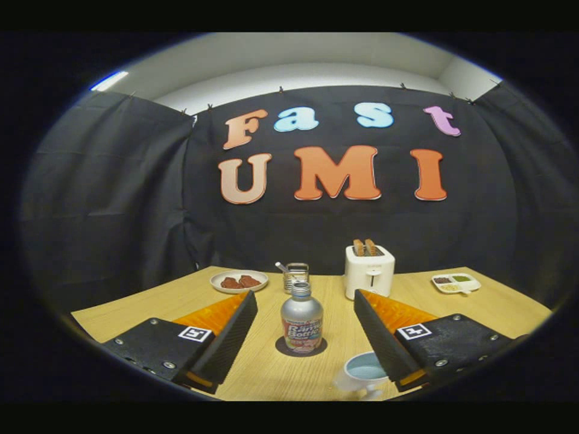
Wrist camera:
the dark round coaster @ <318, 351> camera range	0.291 m
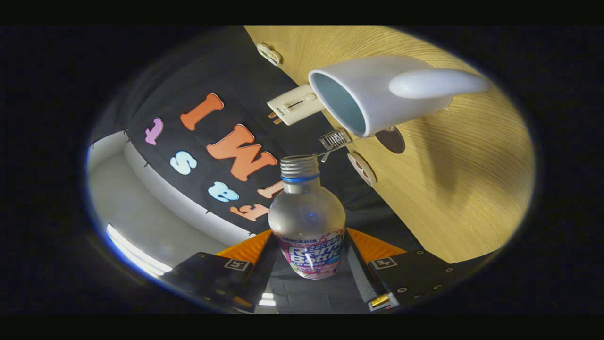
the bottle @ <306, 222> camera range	0.106 m
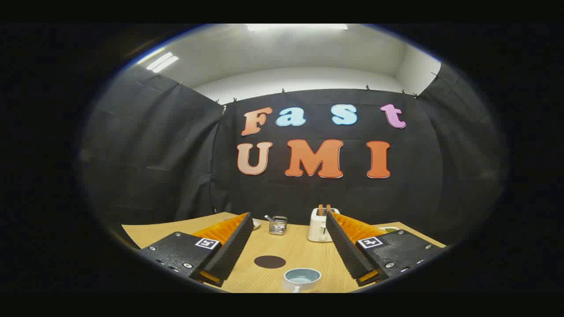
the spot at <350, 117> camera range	0.798 m
